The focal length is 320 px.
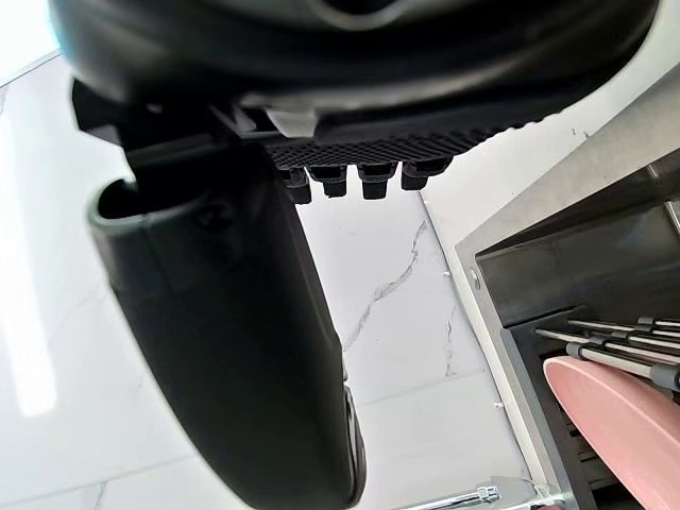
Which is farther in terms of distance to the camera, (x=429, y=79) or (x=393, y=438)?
(x=393, y=438)

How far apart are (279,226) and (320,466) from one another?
4.9 cm

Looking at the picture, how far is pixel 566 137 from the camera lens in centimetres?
17.3

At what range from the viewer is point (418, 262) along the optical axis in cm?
51.8

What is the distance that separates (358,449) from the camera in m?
0.085

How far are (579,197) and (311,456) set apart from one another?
0.188 meters

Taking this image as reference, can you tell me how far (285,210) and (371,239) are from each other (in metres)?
0.475

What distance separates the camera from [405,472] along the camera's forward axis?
0.487 m

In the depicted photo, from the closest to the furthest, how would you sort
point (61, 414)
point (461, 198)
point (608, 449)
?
point (608, 449) < point (461, 198) < point (61, 414)

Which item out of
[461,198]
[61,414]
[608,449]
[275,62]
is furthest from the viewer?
[61,414]

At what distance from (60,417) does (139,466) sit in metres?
0.191

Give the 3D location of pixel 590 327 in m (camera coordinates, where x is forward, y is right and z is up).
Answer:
(0.259, 0.196, -0.054)

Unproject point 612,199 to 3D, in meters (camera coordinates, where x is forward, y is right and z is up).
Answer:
(0.192, 0.159, 0.036)

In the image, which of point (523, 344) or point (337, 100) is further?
point (523, 344)

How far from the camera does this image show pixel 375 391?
0.505 meters

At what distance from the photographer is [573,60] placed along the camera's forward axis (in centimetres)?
4.5

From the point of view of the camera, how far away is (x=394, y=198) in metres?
0.534

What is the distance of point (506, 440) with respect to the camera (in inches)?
18.64

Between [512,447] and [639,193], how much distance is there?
42.3 cm

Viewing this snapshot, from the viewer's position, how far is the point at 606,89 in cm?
13.9

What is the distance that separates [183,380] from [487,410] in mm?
529

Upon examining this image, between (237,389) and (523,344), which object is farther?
(523,344)

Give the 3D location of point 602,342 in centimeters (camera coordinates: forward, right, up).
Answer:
(22.3, 17.8, -5.7)
